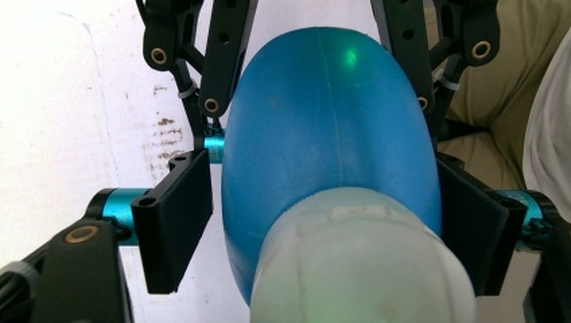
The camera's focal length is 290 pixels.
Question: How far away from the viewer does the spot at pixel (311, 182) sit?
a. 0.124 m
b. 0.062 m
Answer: b

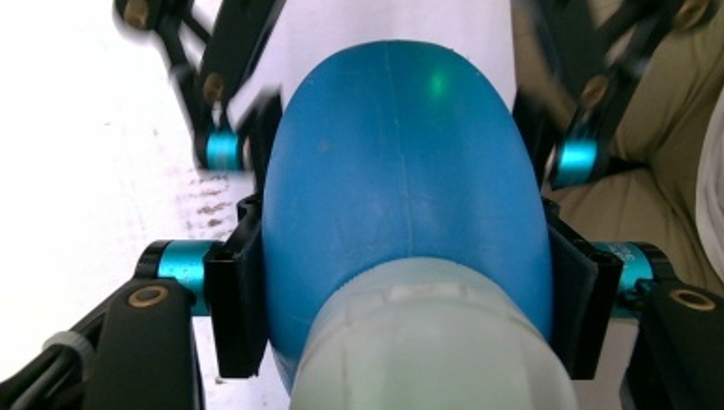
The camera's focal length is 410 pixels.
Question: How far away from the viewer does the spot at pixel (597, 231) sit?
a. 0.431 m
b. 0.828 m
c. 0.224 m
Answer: a

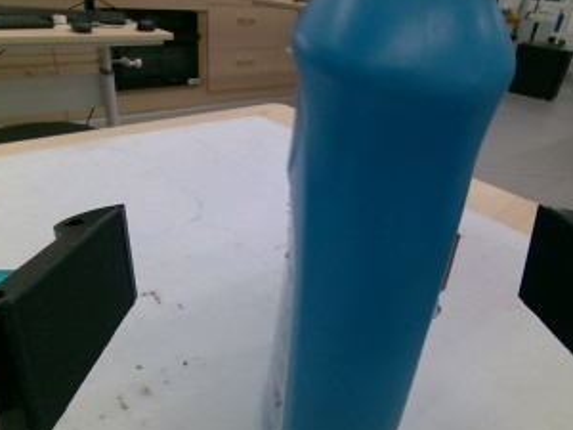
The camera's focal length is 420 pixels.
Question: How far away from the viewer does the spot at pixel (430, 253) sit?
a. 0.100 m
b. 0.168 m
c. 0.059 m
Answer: a

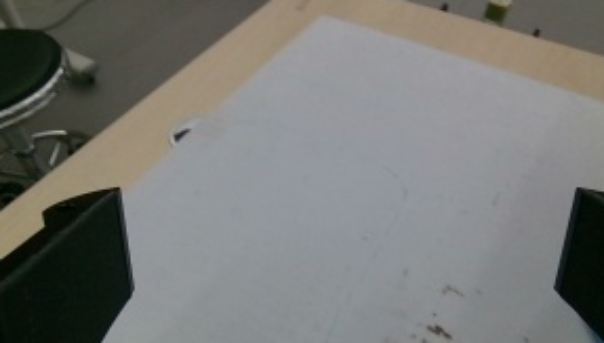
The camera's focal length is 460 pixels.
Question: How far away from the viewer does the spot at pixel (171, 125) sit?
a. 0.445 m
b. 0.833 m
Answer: a

